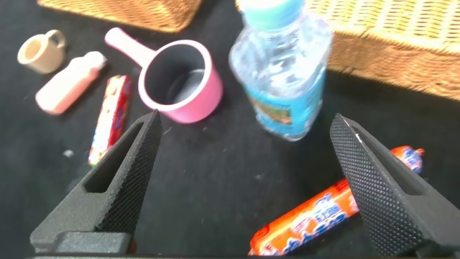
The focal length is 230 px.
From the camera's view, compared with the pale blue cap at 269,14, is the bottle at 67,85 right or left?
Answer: Left.
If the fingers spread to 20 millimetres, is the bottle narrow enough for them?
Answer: No.
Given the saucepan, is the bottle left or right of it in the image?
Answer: Left.
